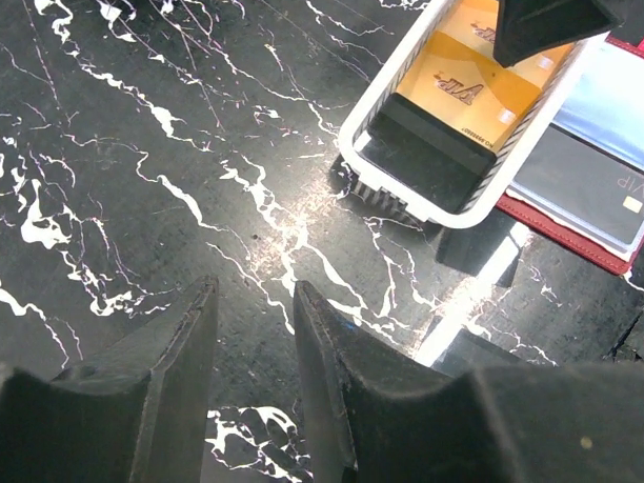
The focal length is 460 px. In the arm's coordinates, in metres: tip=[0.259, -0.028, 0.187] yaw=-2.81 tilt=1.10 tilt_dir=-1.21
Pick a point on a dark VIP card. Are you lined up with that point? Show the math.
Dark VIP card: at (591, 187)
Where the gripper would land, going straight down: (270, 315)
Error right in the image ≈ 0.221 m
Error up in the image ≈ 0.086 m
Image right, in the arm's axes = (cos(yaw), sin(yaw)) = (cos(-2.81), sin(-2.81)) = (-0.946, -0.326)
Image up, in the arm's axes = (-sin(yaw), cos(yaw)) = (0.326, -0.946)
Move = error right * image right + error up * image up = 0.221 * (-0.946, -0.326) + 0.086 * (0.326, -0.946) = (-0.181, -0.153) m
New position = tip + move = (0.259, -0.028) + (-0.181, -0.153) = (0.078, -0.181) m
Distance to move = sqrt((-0.181)^2 + (-0.153)^2) = 0.237 m
Lined up (within 0.02 m)? 0.237 >= 0.02, so no
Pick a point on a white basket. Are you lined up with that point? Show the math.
White basket: at (353, 138)
Where the gripper would land, going straight down: (270, 315)
Error right in the image ≈ 0.056 m
Error up in the image ≈ 0.113 m
Image right, in the arm's axes = (cos(yaw), sin(yaw)) = (cos(-2.81), sin(-2.81)) = (-0.946, -0.326)
Image up, in the arm's axes = (-sin(yaw), cos(yaw)) = (0.326, -0.946)
Move = error right * image right + error up * image up = 0.056 * (-0.946, -0.326) + 0.113 * (0.326, -0.946) = (-0.016, -0.125) m
New position = tip + move = (0.259, -0.028) + (-0.016, -0.125) = (0.243, -0.153) m
Distance to move = sqrt((-0.016)^2 + (-0.125)^2) = 0.126 m
Lined up (within 0.02 m)? 0.126 >= 0.02, so no
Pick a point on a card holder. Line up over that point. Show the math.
Card holder: at (635, 112)
Where the gripper would land, going straight down: (270, 315)
Error right in the image ≈ 0.258 m
Error up in the image ≈ 0.141 m
Image right, in the arm's axes = (cos(yaw), sin(yaw)) = (cos(-2.81), sin(-2.81)) = (-0.946, -0.326)
Image up, in the arm's axes = (-sin(yaw), cos(yaw)) = (0.326, -0.946)
Move = error right * image right + error up * image up = 0.258 * (-0.946, -0.326) + 0.141 * (0.326, -0.946) = (-0.198, -0.217) m
New position = tip + move = (0.259, -0.028) + (-0.198, -0.217) = (0.061, -0.245) m
Distance to move = sqrt((-0.198)^2 + (-0.217)^2) = 0.294 m
Lined up before moving (within 0.02 m)? 0.294 >= 0.02, so no
